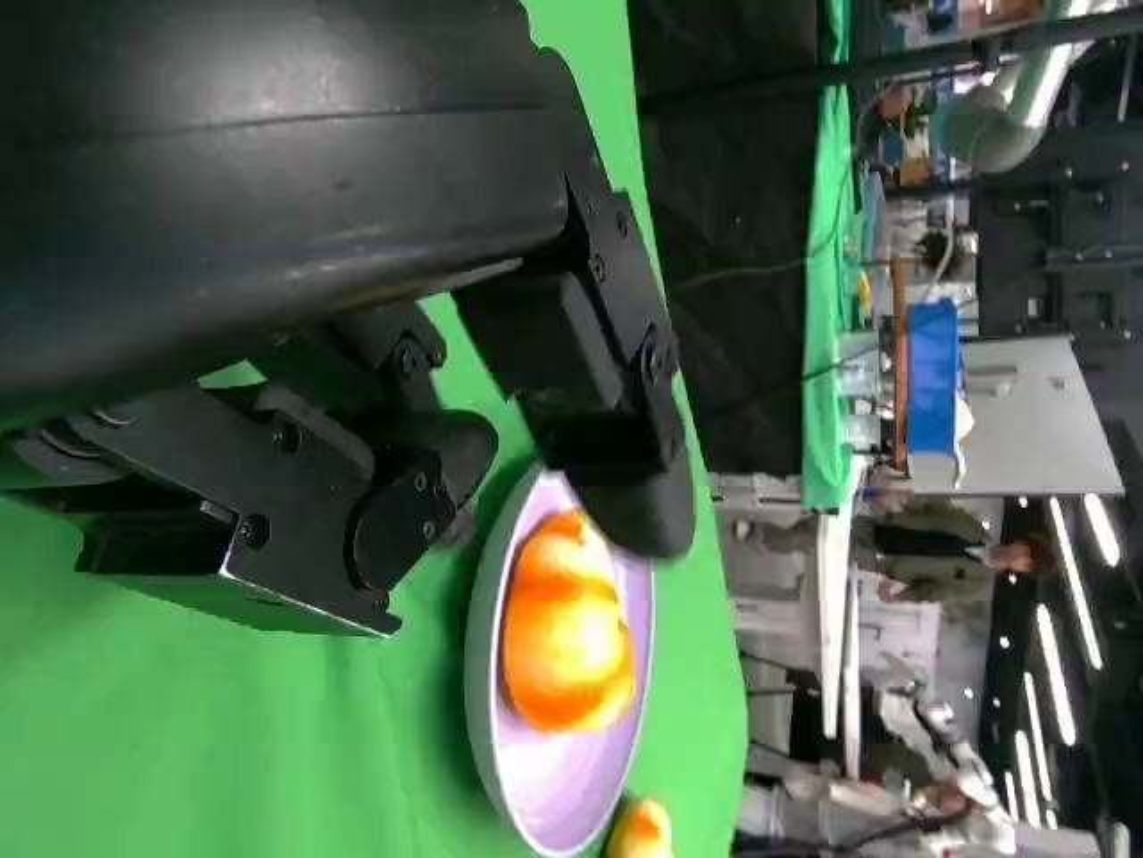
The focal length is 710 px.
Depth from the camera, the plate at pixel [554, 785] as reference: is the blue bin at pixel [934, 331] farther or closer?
farther
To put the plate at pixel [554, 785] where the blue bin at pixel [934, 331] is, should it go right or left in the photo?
right
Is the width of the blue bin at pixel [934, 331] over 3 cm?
yes
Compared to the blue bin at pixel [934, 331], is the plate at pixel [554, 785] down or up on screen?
down
